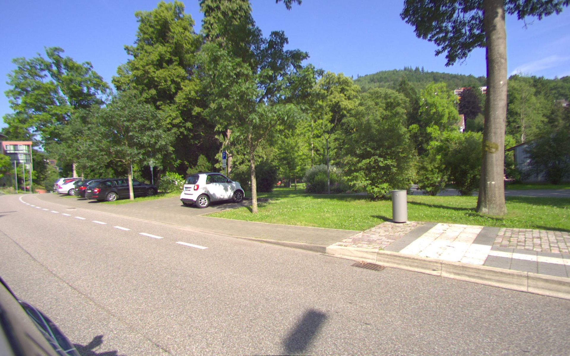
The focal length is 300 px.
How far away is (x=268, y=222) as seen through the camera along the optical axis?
8832mm

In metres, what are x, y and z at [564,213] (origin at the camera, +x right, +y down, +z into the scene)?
(6.97, 0.87, 7.28)

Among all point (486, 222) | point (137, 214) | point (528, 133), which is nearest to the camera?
point (486, 222)

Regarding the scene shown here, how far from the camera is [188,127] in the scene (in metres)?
34.7

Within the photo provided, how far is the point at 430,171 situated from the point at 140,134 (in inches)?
605

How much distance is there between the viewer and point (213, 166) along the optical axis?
36335 millimetres

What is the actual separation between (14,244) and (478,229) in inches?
423

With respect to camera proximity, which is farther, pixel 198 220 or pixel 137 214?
pixel 137 214

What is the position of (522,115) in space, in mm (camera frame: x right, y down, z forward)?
(59596, -14681, 72885)

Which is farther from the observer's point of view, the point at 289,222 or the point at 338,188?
the point at 338,188

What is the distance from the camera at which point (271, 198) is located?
14849 millimetres

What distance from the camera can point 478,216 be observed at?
7.29 meters

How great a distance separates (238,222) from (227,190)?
4996 millimetres

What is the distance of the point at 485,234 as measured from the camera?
19.0ft

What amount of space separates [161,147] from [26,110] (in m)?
27.8

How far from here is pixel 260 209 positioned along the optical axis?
1200 cm

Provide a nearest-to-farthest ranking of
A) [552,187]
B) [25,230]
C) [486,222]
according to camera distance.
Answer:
[486,222] < [25,230] < [552,187]

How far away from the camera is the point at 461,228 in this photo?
6276 millimetres

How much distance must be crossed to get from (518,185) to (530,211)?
13756mm

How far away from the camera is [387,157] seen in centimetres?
1164

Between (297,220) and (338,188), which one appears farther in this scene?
(338,188)

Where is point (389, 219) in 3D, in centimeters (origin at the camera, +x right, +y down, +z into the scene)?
(288, 111, 786)

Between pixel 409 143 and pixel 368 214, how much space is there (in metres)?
4.68
